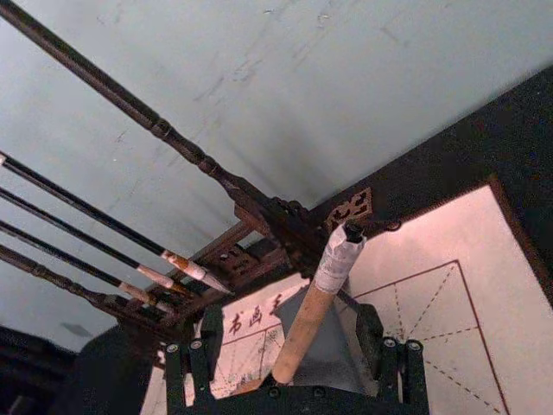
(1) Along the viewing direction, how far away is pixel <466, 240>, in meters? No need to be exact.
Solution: Approx. 0.24 meters.
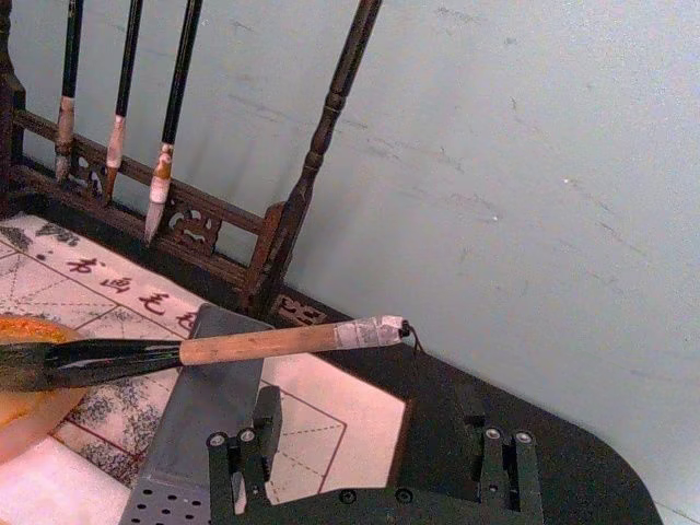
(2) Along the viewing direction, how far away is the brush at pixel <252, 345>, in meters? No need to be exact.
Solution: Approx. 0.21 meters.
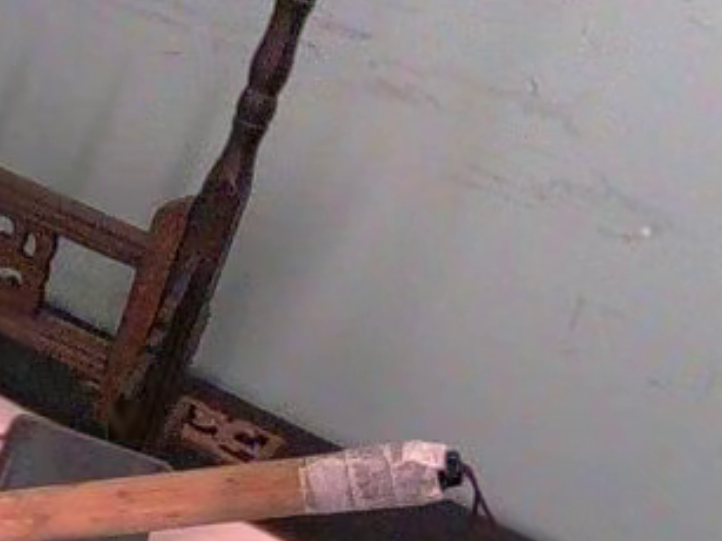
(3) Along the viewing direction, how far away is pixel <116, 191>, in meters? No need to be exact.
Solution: Approx. 0.45 meters.
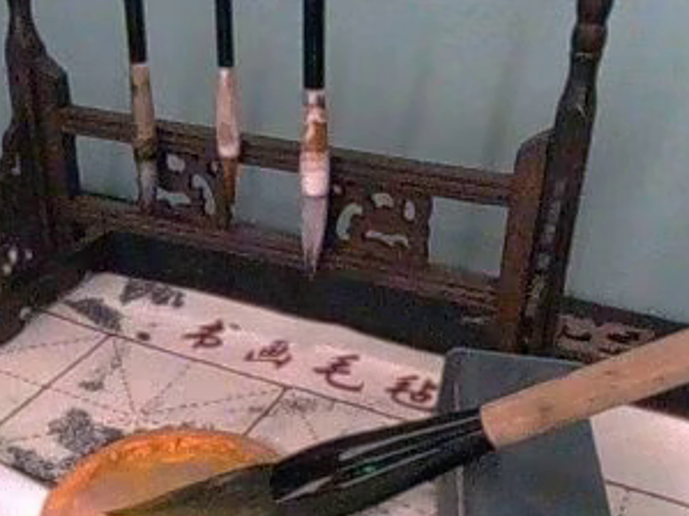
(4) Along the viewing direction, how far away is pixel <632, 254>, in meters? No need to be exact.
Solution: Approx. 0.48 meters.
